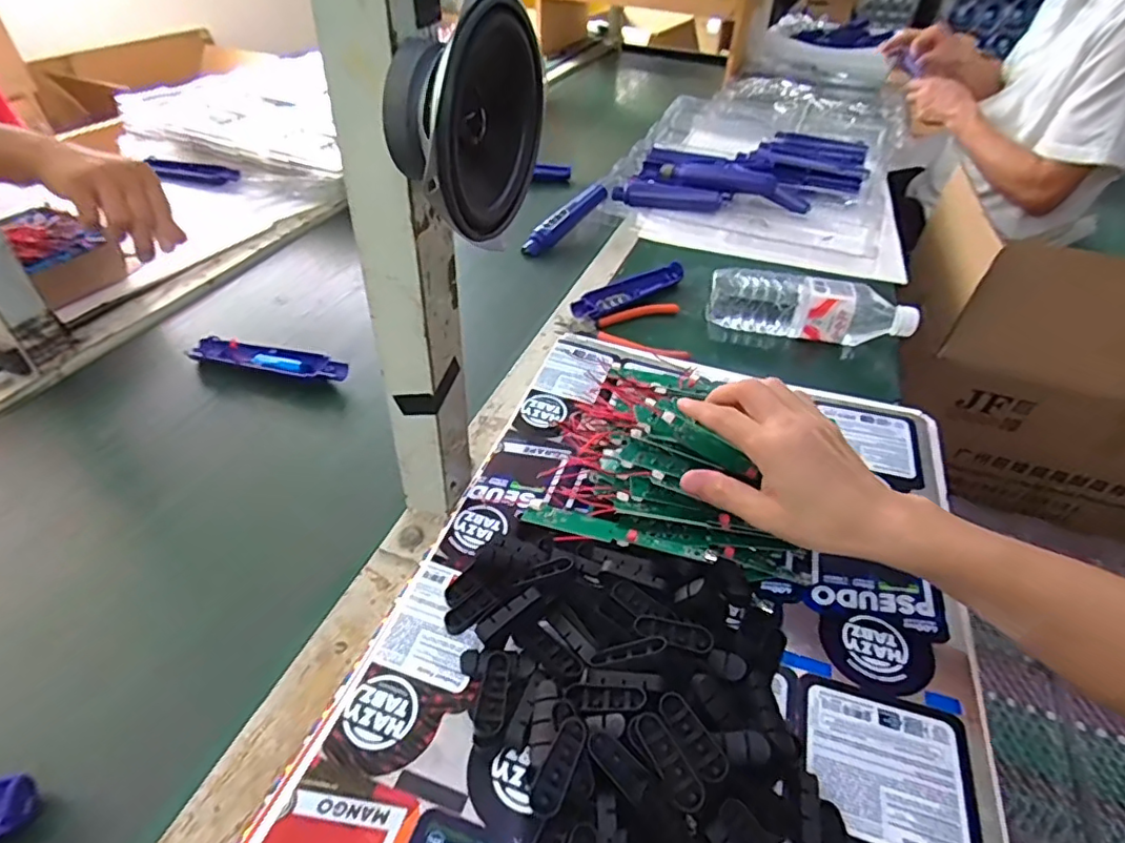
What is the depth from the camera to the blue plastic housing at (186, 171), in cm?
94.8
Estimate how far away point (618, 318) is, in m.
0.68
